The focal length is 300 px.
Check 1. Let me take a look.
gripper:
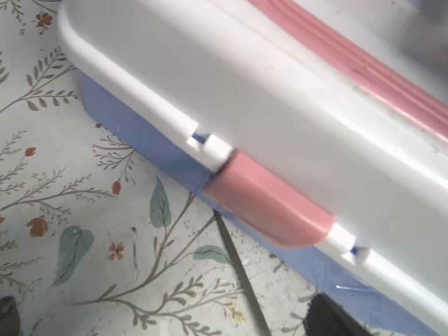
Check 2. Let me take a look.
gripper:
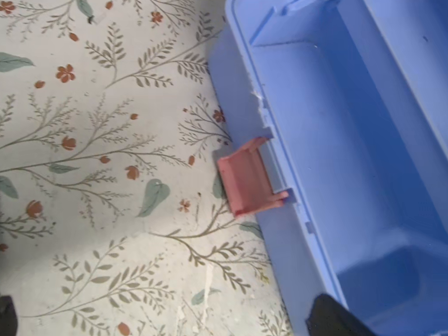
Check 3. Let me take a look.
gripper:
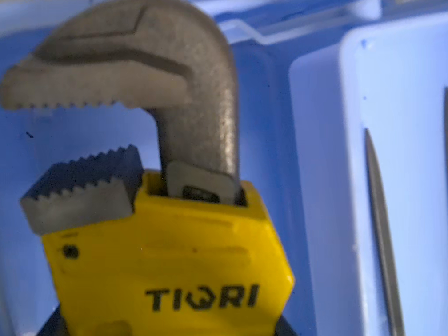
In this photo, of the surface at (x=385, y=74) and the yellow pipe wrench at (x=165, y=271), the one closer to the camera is the yellow pipe wrench at (x=165, y=271).
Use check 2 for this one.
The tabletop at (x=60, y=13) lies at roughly 24.4 cm from the camera.
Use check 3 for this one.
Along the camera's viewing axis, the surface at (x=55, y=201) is 6.3 cm out.
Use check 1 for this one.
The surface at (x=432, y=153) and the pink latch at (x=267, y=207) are 5.9 cm apart.
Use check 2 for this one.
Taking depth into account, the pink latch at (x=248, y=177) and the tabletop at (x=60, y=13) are 21.9 cm apart.
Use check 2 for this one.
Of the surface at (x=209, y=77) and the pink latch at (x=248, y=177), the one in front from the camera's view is the pink latch at (x=248, y=177).
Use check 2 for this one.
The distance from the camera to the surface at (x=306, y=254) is 21.1 cm.
